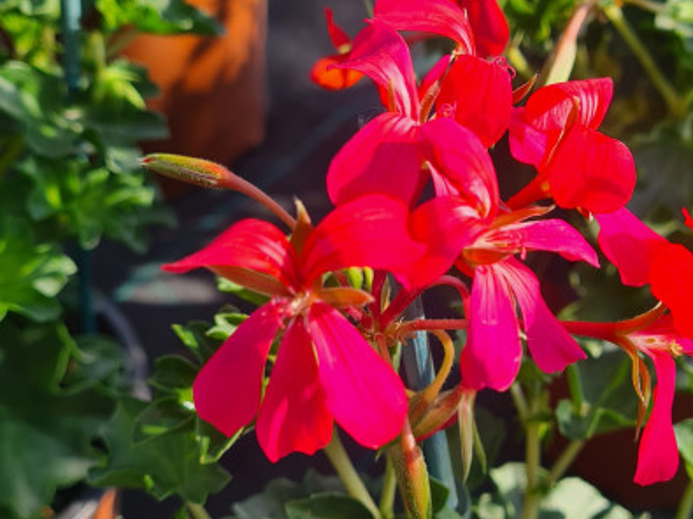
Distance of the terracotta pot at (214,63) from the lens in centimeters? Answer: Roughly 83.7 cm from the viewpoint.
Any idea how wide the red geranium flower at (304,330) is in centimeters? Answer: Around 4.9 cm across.
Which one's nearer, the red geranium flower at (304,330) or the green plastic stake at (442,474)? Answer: It looks like the red geranium flower is nearer.
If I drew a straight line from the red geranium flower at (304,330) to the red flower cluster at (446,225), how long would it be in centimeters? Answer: 3.7 cm or so.
